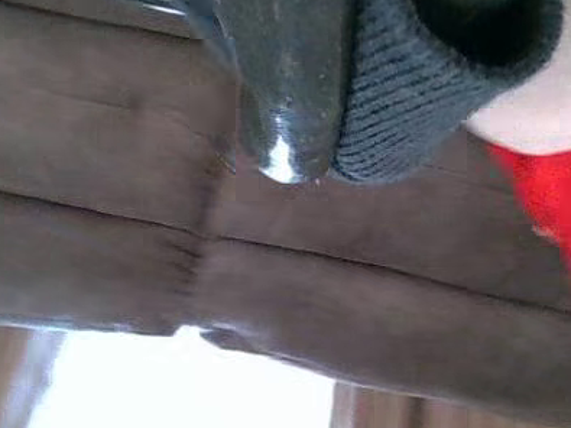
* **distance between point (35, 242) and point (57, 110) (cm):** 21.3
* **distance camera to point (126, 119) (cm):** 93.7
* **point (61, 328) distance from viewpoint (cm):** 97.5
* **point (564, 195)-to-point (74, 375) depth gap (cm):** 32.5
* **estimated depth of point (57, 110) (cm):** 93.5
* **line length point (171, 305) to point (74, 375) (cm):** 41.5
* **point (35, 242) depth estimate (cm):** 95.0
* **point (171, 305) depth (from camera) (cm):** 96.5
